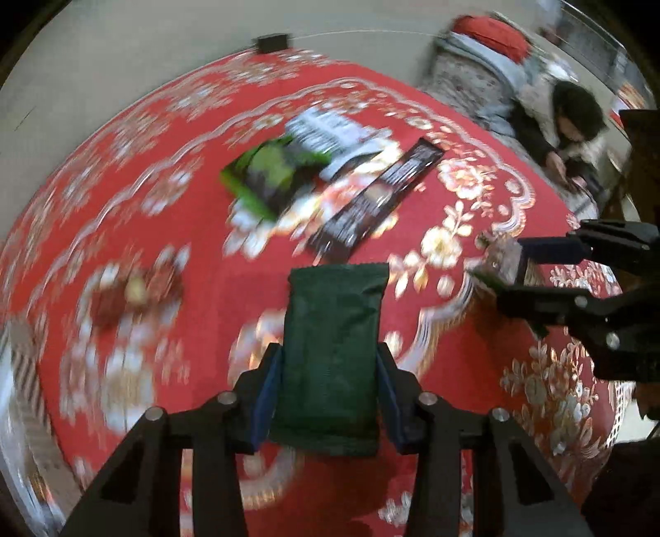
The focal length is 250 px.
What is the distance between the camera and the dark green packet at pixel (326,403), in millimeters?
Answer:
Approximately 100 millimeters
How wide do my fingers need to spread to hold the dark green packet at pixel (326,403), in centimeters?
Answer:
Approximately 4.1 centimeters
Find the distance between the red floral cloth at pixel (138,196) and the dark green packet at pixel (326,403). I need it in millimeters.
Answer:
Approximately 227 millimeters
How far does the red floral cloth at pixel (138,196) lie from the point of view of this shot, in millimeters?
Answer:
Approximately 174 millimeters
